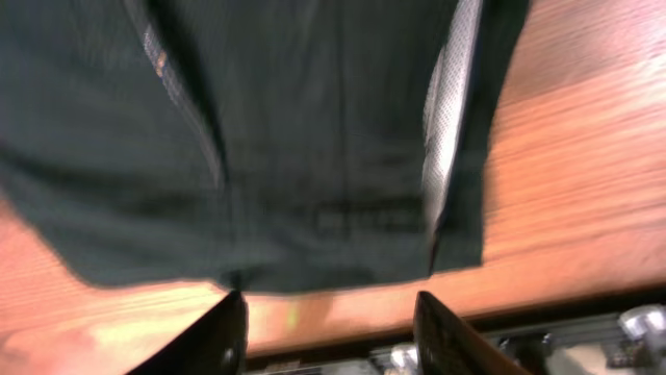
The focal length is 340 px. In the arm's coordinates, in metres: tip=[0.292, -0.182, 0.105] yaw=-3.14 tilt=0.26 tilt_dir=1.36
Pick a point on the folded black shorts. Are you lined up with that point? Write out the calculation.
Folded black shorts: pixel (260, 156)
Where the gripper would land: (344, 109)
Offset right in the image ~ -0.051 m
Offset up in the image ~ -0.035 m
Image right, in the arm's axes = (cos(yaw), sin(yaw)) = (cos(-3.14), sin(-3.14)) = (-1.000, -0.002)
Image up, in the arm's axes = (-sin(yaw), cos(yaw)) = (0.002, -1.000)
Move = offset right * image right + offset up * image up = -0.051 * (-1.000, -0.002) + (-0.035) * (0.002, -1.000) = (0.051, 0.035) m
New position = tip + move = (0.292, -0.182) + (0.051, 0.035) = (0.343, -0.147) m
Distance to move = sqrt(0.051**2 + 0.035**2) = 0.062 m
Lined up (within 0.02 m)? 0.062 >= 0.02, so no
